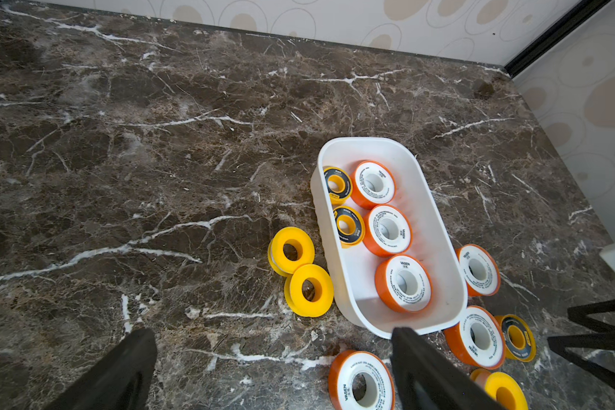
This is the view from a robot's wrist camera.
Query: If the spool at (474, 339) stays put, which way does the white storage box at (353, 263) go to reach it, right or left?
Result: right
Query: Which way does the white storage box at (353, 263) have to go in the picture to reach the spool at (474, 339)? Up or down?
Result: down
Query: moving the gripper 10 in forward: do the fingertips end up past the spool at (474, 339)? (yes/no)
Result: yes
